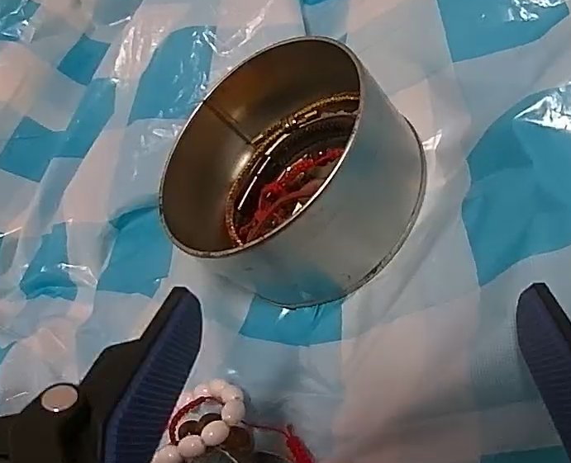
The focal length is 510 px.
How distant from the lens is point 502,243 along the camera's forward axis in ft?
0.46

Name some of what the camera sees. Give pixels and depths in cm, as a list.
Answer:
- tin (289, 180): 21.2 cm

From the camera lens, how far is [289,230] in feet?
0.52

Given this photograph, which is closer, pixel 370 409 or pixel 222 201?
pixel 370 409

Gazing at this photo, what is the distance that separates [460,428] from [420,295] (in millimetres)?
47

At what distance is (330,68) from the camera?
7.89 inches

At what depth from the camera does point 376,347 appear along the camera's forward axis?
166 mm

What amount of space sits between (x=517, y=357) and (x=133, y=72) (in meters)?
0.29

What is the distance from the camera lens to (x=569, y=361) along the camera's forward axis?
8.3 cm

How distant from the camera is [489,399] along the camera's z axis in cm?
12.6

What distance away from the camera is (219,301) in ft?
0.73

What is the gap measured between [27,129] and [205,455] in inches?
13.52

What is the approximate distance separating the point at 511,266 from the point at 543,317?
40 millimetres

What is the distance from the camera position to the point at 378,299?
17.4cm

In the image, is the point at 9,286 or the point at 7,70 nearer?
the point at 9,286

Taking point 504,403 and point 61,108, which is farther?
point 61,108

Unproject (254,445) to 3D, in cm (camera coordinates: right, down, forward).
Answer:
(-1.3, 7.7, 17.2)

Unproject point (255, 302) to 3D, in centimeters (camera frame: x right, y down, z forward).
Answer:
(-1.3, 3.1, 21.7)
